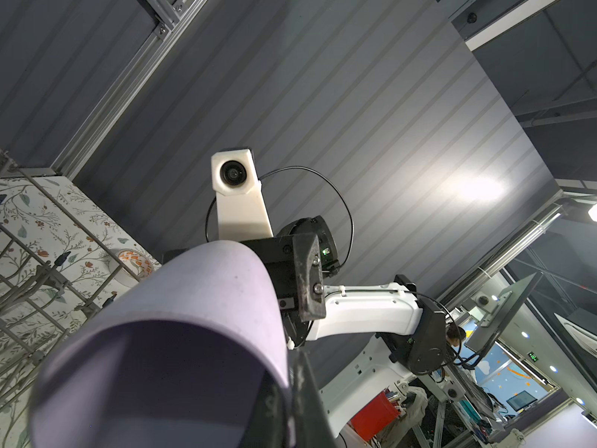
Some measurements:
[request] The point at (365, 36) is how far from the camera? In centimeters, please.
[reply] 62.3 centimeters
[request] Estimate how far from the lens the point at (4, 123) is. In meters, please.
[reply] 0.442 meters
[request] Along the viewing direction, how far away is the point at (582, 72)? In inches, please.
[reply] 91.7 inches
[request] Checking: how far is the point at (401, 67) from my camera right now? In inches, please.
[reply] 25.3 inches
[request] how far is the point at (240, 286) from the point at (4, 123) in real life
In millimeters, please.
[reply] 664 millimeters
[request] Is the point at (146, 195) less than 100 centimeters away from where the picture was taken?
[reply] Yes
